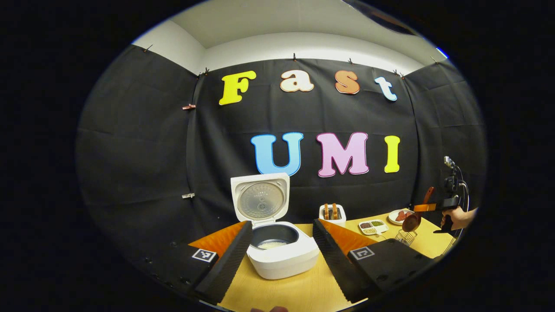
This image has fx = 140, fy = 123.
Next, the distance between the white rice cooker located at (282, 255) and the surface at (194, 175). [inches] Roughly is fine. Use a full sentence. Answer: The white rice cooker located at (282, 255) and the surface at (194, 175) are 34 in apart.
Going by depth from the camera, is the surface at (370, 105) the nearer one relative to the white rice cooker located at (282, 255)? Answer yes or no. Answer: No
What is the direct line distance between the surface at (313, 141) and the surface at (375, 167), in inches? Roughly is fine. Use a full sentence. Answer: The actual distance between the surface at (313, 141) and the surface at (375, 167) is close to 19 in.
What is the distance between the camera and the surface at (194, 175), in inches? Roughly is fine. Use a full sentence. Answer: Looking through the camera, the surface at (194, 175) is about 35 in away.
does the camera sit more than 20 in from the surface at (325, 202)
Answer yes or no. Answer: Yes
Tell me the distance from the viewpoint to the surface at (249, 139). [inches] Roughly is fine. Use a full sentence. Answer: The distance from the camera to the surface at (249, 139) comes out to 36 in.
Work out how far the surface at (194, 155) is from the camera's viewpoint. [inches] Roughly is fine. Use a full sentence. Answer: The camera is separated from the surface at (194, 155) by 36 in.
